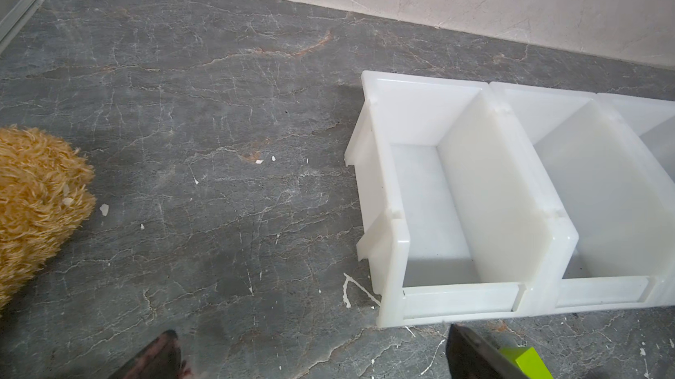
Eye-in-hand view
To be level with the brown plush toy, the gripper must still advance 6.0 centimeters.
Taken left-right from the claw, the green lego is located 14.4 centimeters right.
In the left-right direction, the brown plush toy is displaced from the claw by 15.6 centimeters left.
The distance from the camera to the green lego comes out to 19.1 centimeters.
In the camera picture, the vertical way to aim at the brown plush toy is up.
